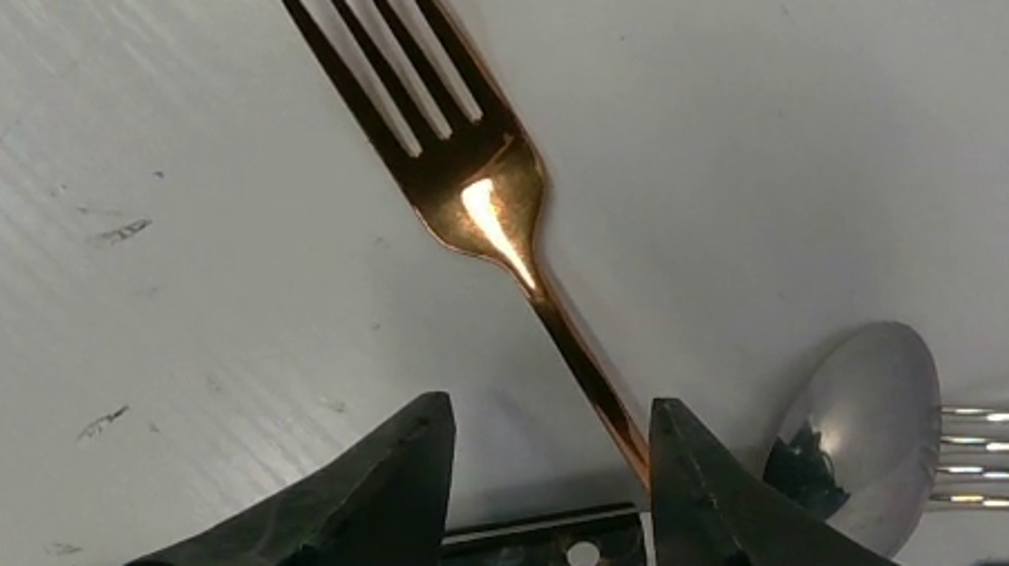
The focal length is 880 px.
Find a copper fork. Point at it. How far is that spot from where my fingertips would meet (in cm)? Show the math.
Where the fingertips would meet: at (546, 415), depth ≈ 14.9 cm
Copper fork: at (475, 180), depth ≈ 15.3 cm
Forward = object depth − fingertip depth = 15.3 − 14.9 = 0.4 cm
Right of the fingertips ≈ -1.3 cm
Down from the fingertips ≈ -4.0 cm
Total distance = √(forward² + right² + down²) = √(0.4² + (-1.3)² + (-4.0)²) = 4.2 cm
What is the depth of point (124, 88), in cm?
14.4
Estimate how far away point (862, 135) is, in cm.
16.0
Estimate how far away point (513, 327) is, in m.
0.165
